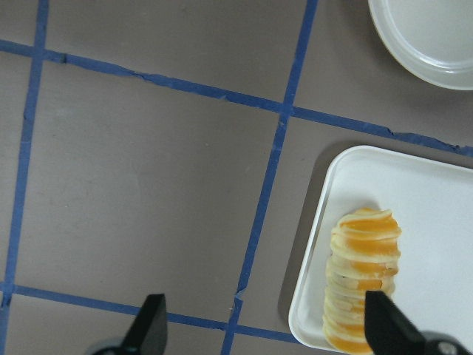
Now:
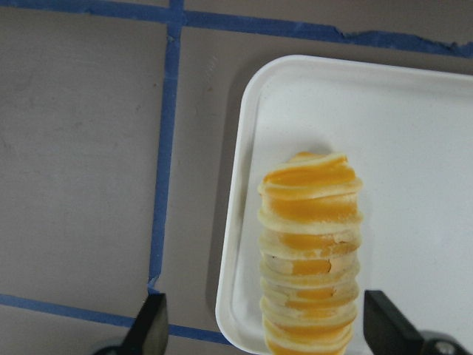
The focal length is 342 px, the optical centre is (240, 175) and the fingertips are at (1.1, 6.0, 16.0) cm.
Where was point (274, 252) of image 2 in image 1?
[345, 274]
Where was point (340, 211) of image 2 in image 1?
[390, 248]
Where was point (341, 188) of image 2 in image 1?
[392, 233]
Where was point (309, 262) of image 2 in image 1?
[369, 281]
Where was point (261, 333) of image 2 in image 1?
[318, 332]
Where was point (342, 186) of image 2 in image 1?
[393, 232]
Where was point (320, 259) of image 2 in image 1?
[377, 279]
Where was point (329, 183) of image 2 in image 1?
[385, 230]
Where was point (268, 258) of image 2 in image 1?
[338, 277]
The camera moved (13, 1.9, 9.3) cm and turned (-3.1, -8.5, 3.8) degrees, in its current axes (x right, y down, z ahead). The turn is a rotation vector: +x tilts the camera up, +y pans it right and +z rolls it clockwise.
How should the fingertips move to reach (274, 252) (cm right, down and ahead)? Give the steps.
Match in image 1: (345, 274)
Lens distortion: small
Without the rotation = (345, 274) rotated by (3.1, 8.5, -3.8) degrees = (408, 250)
Parallax in x = 408 - 274 = 134 px
Pixels from centre = 408 - 240 = 168 px
Depth = (focal length * move right - pixels from centre * move ahead) / parallax = (342 * 13 - 168 * 9.3) / 134 = (4446 - 1562.4) / 134 = 2883.6 / 134 = 21.5 cm
Right of the camera = (x - centre x) * depth / focal length = (274 - 240) * 21.5 / 342 = 2.1 cm
Down from the camera = (y - centre y) * depth / focal length = (252 - 175) * 21.5 / 342 = 4.8 cm
From the fingertips = (right, down, depth) - fingertips = (2.1, 4.8, 21.5) - (1.1, 6.0, 16.0) = (1.0, -1.2, 5.5) cm
Between the fingers? no
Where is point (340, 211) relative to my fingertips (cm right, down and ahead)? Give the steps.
Match in image 1: (390, 248)
Lens distortion: small
Without the rotation = (390, 248) rotated by (3.1, 8.5, -3.8) degrees = (458, 221)
Parallax in x = 458 - 340 = 118 px
Pixels from centre = 458 - 240 = 218 px
Depth = (focal length * move right - pixels from centre * move ahead) / parallax = (342 * 13 - 218 * 9.3) / 118 = (4446 - 2027.4) / 118 = 2418.6 / 118 = 20.5 cm
Right of the camera = (x - centre x) * depth / focal length = (340 - 240) * 20.5 / 342 = 6.0 cm
Down from the camera = (y - centre y) * depth / focal length = (211 - 175) * 20.5 / 342 = 2.2 cm
From the fingertips = (right, down, depth) - fingertips = (6.0, 2.2, 20.5) - (1.1, 6.0, 16.0) = (4.9, -3.8, 4.5) cm
Between the fingers? no
